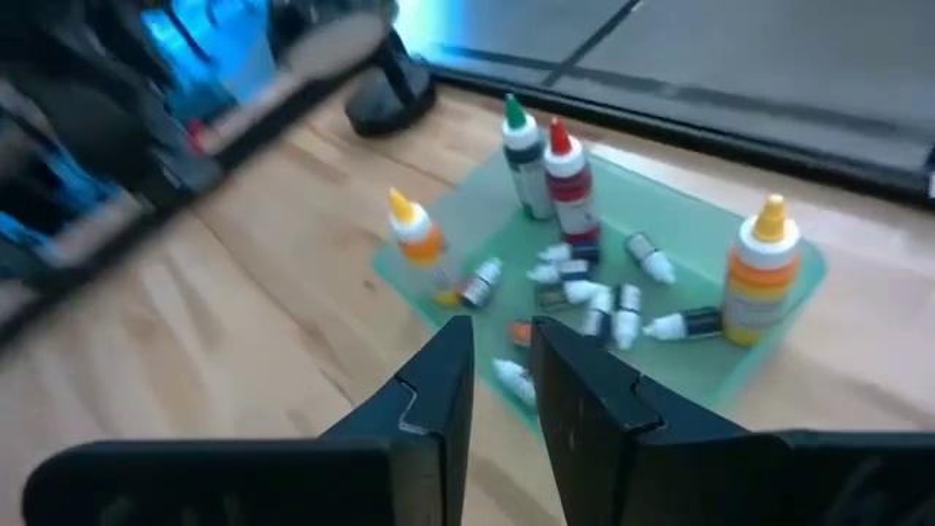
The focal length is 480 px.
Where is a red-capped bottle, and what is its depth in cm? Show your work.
Pixel: (570, 180)
Edge pixels: (548, 183), (592, 177)
Size in the image = sqrt((592 - 548)^2 + (183 - 177)^2) = 44 px
Actual size ≈ 3.2 cm
Distance from the camera = focal length * actual size / size in the image = 480 * 3.2 / 44 = 34.9 cm
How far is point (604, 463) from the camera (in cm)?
7.1
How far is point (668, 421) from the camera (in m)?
0.06
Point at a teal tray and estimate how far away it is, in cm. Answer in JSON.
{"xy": [703, 367], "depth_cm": 31.1}
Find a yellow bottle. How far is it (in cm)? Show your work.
Pixel: (424, 243)
Edge pixels: (407, 258), (442, 234)
Size in the image = sqrt((442 - 407)^2 + (258 - 234)^2) = 42 px
Actual size ≈ 3.3 cm
Distance from the camera = focal length * actual size / size in the image = 480 * 3.3 / 42 = 37.7 cm
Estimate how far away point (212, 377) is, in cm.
44.8
